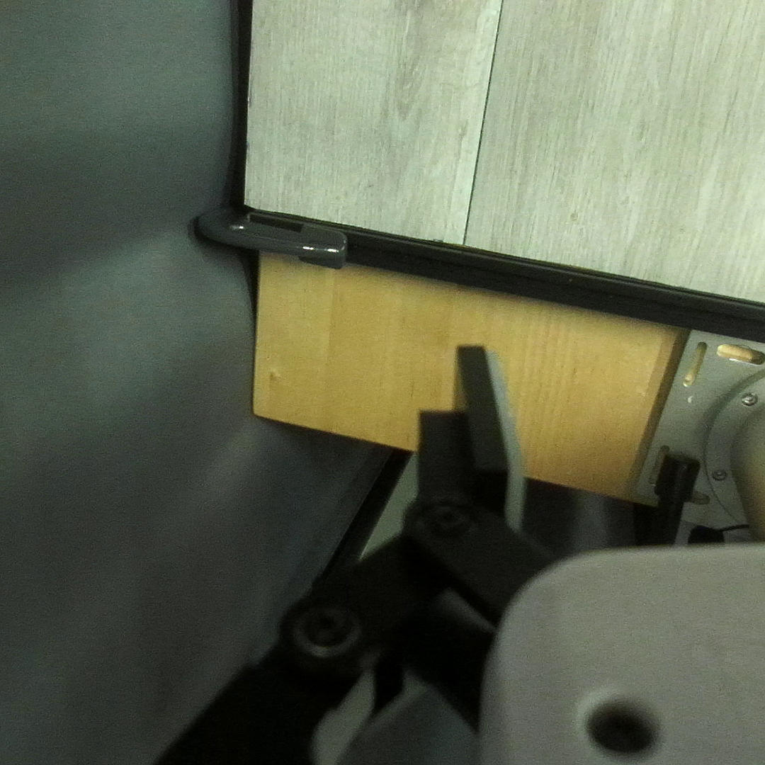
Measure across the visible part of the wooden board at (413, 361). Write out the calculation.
Physical span ~ 28.9 cm
Edges: (258, 328), (656, 414)
Apparent span = sqrt((656 - 258)**2 + (414 - 328)**2) = 407 px
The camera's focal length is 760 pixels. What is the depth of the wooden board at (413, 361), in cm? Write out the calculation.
Depth = focal length * physical span / apparent span = 760 * 28.9 / 407 = 54.0 cm
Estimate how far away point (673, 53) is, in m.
0.434
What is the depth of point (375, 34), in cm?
47.1
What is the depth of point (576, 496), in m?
0.597
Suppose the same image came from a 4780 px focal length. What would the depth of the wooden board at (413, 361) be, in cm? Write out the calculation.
Depth = focal length * physical span / apparent span = 4780 * 28.9 / 407 = 339.4 cm
